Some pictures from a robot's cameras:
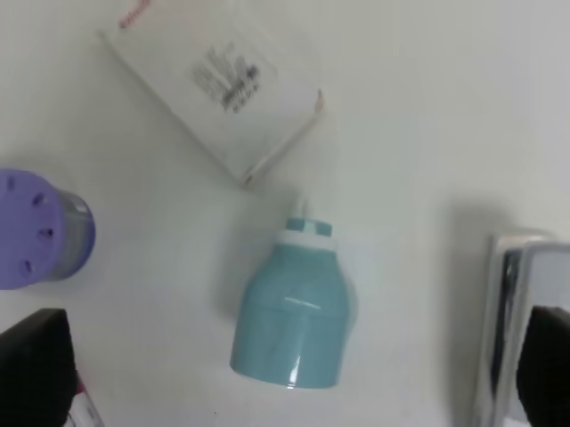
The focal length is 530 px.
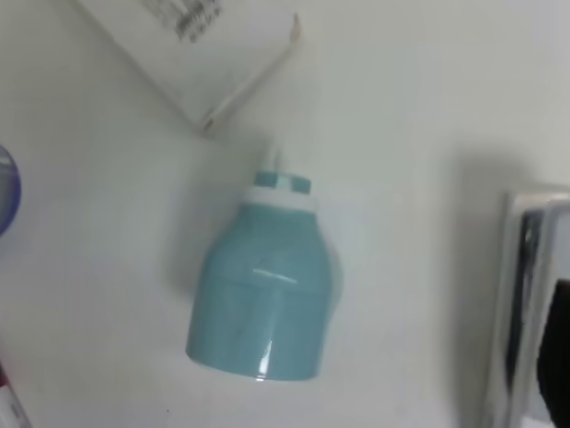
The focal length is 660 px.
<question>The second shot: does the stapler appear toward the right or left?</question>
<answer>right</answer>
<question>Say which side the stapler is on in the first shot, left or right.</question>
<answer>right</answer>
